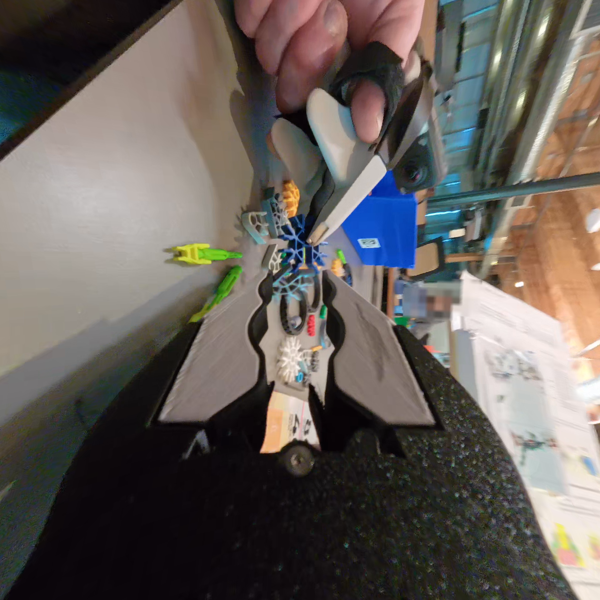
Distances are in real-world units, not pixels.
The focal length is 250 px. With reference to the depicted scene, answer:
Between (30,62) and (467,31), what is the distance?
7.24 m

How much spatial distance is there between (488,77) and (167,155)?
736.8 cm

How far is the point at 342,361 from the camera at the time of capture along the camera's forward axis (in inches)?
3.11

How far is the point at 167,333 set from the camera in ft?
0.36

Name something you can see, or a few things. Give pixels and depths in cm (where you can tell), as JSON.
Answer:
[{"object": "blue bin", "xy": [383, 227], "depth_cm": 35.7}, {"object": "light blue connector", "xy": [290, 287]}]

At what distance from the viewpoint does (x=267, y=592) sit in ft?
0.12

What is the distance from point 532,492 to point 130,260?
50.5 centimetres

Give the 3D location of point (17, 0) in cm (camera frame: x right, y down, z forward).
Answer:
(-11.2, -11.8, 10.0)

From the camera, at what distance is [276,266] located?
7.47 inches

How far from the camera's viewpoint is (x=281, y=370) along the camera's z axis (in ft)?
0.66

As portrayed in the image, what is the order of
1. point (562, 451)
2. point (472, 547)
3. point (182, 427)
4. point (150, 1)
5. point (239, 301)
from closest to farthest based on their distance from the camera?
point (472, 547), point (182, 427), point (239, 301), point (150, 1), point (562, 451)

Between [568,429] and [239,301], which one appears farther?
[568,429]

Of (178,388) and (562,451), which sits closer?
(178,388)

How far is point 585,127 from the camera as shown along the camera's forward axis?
3.99 metres

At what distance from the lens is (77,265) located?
0.267 feet

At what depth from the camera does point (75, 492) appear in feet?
0.16

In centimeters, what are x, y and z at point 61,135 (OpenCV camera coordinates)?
(-7.3, -5.1, 7.7)

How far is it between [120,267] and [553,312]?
6405mm
